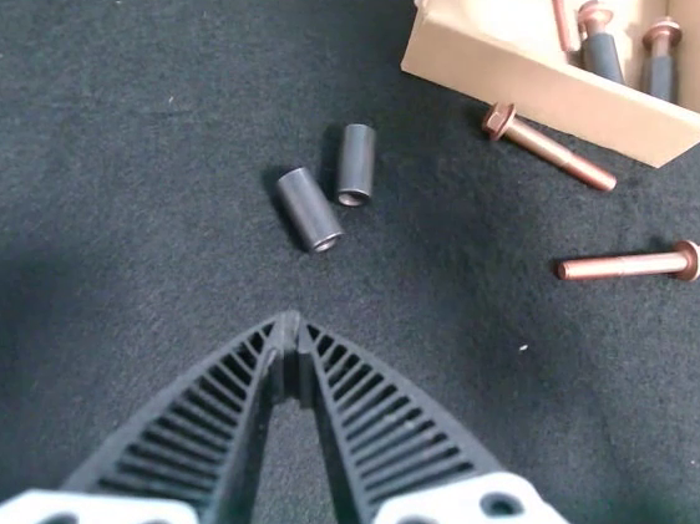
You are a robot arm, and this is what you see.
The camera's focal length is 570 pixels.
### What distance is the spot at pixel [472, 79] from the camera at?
roughly 28.7 cm

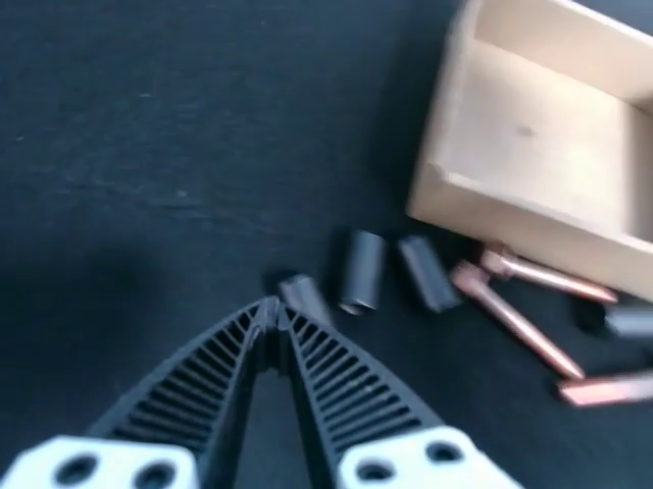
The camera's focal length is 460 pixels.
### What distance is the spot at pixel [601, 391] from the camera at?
roughly 19.9 cm

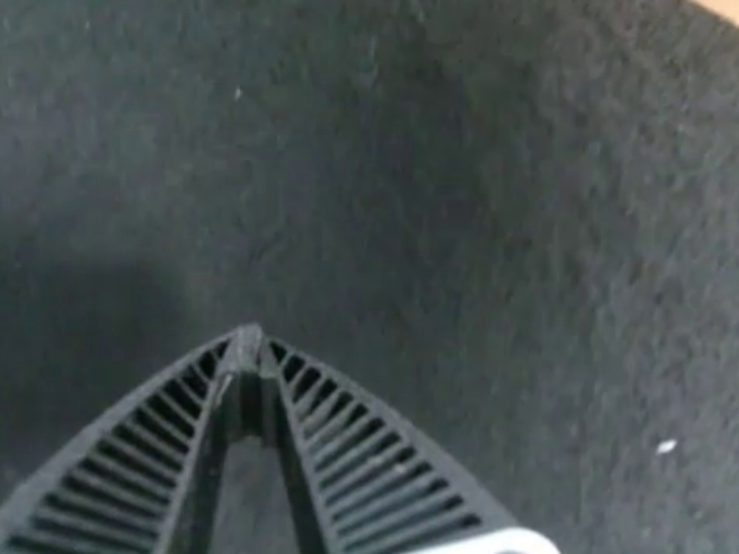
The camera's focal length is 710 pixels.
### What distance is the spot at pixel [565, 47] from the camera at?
roughly 19.0 cm

